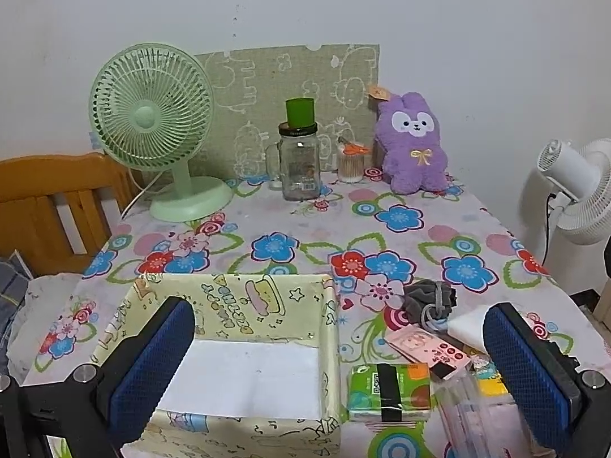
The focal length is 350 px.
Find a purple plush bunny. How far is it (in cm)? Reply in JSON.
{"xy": [416, 144], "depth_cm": 66.9}
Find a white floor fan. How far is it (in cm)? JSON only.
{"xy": [590, 190], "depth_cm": 69.1}
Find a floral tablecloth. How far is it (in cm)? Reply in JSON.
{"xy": [390, 224], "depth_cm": 57.9}
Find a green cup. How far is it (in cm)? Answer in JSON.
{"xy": [300, 112], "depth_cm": 60.4}
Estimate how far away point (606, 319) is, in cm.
111.1
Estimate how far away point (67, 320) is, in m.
0.353
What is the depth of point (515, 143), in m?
0.838
